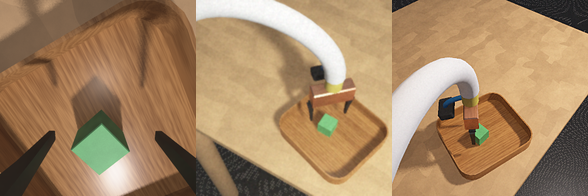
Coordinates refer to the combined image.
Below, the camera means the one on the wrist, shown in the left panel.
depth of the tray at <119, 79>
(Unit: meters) 0.16 meters, roughly.
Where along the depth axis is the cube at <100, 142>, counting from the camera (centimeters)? Estimated at 13 centimeters.
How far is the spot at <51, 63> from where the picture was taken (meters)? It's about 0.16 meters away.
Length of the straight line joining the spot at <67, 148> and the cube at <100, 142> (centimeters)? About 8 centimeters, straight-line.
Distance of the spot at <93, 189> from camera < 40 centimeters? Yes.
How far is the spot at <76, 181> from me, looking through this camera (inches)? That's 8 inches.
